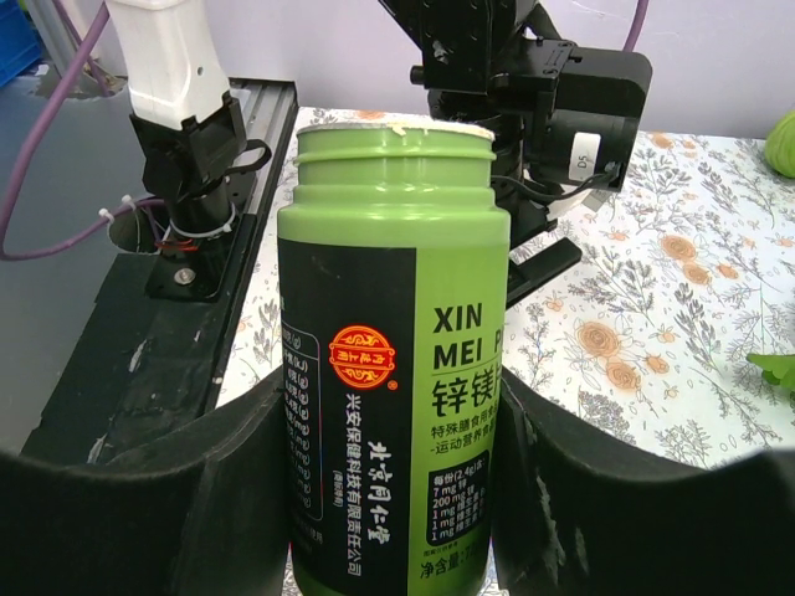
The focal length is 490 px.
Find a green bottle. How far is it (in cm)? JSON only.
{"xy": [393, 230], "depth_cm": 8.2}
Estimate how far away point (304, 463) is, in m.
0.099
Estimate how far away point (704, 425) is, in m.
0.407
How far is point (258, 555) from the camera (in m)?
0.094
